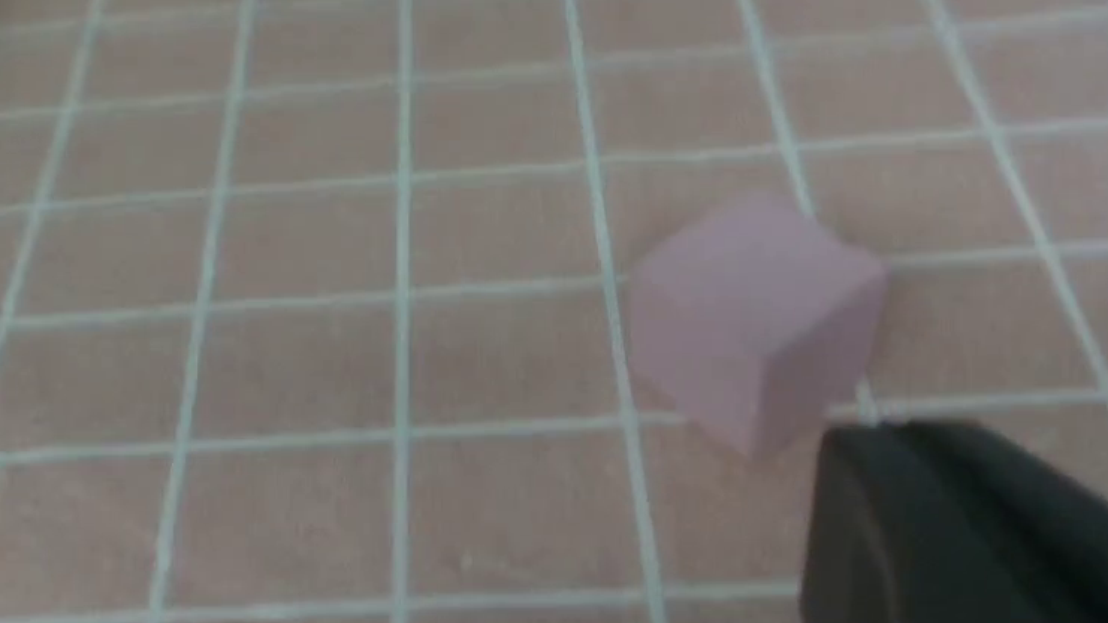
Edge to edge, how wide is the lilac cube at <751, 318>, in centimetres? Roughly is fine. approx. 5 cm
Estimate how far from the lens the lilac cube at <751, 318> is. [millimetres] approx. 255 mm
